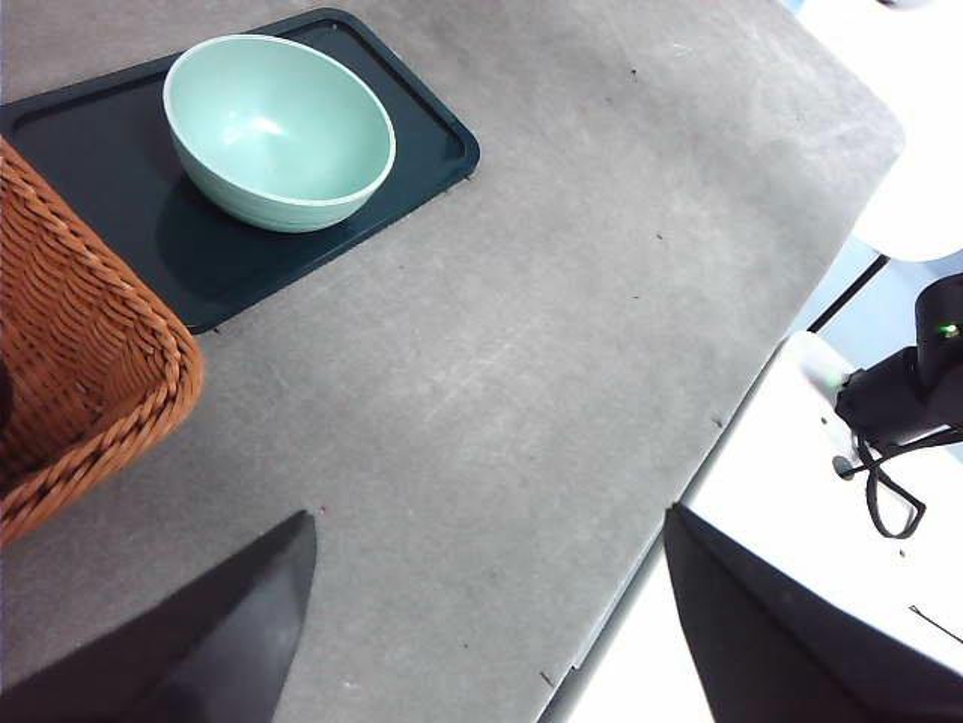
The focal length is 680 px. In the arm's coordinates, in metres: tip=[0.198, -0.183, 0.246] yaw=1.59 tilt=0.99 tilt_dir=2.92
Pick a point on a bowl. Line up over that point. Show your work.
Bowl: pixel (282, 136)
Spot straight below the gripper: (321, 702)
Error right in the image ≈ -0.072 m
Error up in the image ≈ 0.314 m
Image right, in the arm's axes = (cos(yaw), sin(yaw)) = (cos(1.59), sin(1.59)) = (-0.019, 1.000)
Image up, in the arm's axes = (-sin(yaw), cos(yaw)) = (-1.000, -0.019)
Move = error right × image right + error up × image up = -0.072 × (-0.019, 1.000) + 0.314 × (-1.000, -0.019) = (-0.313, -0.078) m
Goal = tip + move = (0.198, -0.183) + (-0.313, -0.078) = (-0.115, -0.261) m
Distance to move = √((-0.313)² + (-0.078)²) = 0.323 m
Lined up before moving (within 0.02 m)? 0.323 ≥ 0.02, so no
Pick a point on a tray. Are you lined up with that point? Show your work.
Tray: pixel (95, 136)
Spot straight below the gripper: (321, 702)
Error right in the image ≈ -0.167 m
Error up in the image ≈ 0.275 m
Image right, in the arm's axes = (cos(yaw), sin(yaw)) = (cos(1.59), sin(1.59)) = (-0.019, 1.000)
Image up, in the arm's axes = (-sin(yaw), cos(yaw)) = (-1.000, -0.019)
Move = error right × image right + error up × image up = -0.167 × (-0.019, 1.000) + 0.275 × (-1.000, -0.019) = (-0.272, -0.172) m
Goal = tip + move = (0.198, -0.183) + (-0.272, -0.172) = (-0.074, -0.355) m
Distance to move = √((-0.272)² + (-0.172)²) = 0.322 m
Lined up (within 0.02 m)? 0.322 ≥ 0.02, so no
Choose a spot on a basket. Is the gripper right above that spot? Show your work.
Basket: pixel (106, 368)
Spot straight below the gripper: (321, 702)
Error right in the image ≈ -0.117 m
Error up in the image ≈ 0.122 m
Image right, in the arm's axes = (cos(yaw), sin(yaw)) = (cos(1.59), sin(1.59)) = (-0.019, 1.000)
Image up, in the arm's axes = (-sin(yaw), cos(yaw)) = (-1.000, -0.019)
Move = error right × image right + error up × image up = -0.117 × (-0.019, 1.000) + 0.122 × (-1.000, -0.019) = (-0.120, -0.119) m
Goal = tip + move = (0.198, -0.183) + (-0.120, -0.119) = (0.078, -0.302) m
Distance to move = √((-0.120)² + (-0.119)²) = 0.169 m
Lined up (within 0.02 m)? 0.169 ≥ 0.02, so no
